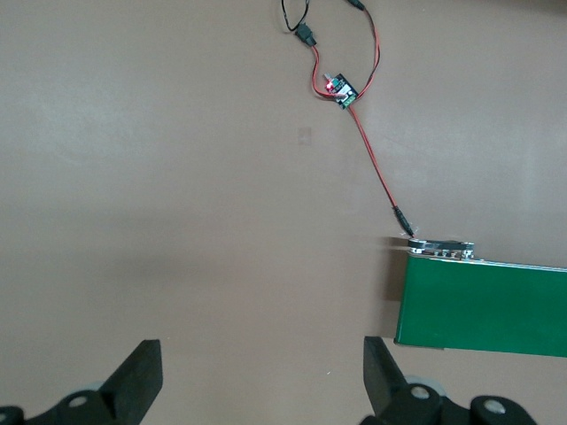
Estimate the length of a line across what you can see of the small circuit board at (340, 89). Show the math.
Physical size ~ 6.2 cm
Opposite edges: (327, 74), (351, 102)
Size in pixels = sqrt((351 - 327)**2 + (102 - 74)**2) = 37 px
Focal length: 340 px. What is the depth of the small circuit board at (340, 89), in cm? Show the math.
Depth = focal length * physical size / size in pixels = 340 * 6.2 / 37 = 57.0 cm
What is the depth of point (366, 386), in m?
0.147
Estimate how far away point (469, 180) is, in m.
0.605
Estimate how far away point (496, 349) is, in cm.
57.0
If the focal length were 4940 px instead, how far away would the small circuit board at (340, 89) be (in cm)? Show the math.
Depth = focal length * physical size / size in pixels = 4940 * 6.2 / 37 = 827.8 cm
